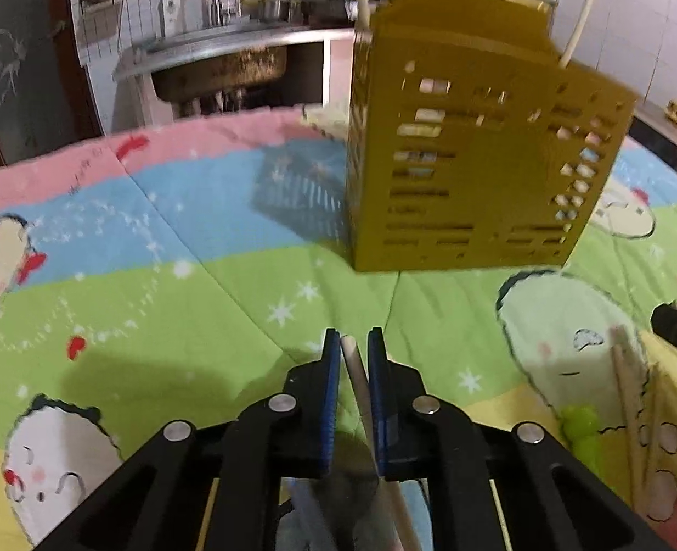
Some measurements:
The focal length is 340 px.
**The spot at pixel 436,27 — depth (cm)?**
15.3

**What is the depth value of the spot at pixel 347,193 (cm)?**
21.5

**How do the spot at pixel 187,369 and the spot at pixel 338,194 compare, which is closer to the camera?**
spot at pixel 187,369

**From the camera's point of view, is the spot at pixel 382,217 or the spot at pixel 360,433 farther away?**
spot at pixel 382,217

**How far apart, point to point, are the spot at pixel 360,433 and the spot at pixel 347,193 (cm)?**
14.6

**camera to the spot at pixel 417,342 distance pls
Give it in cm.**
16.0

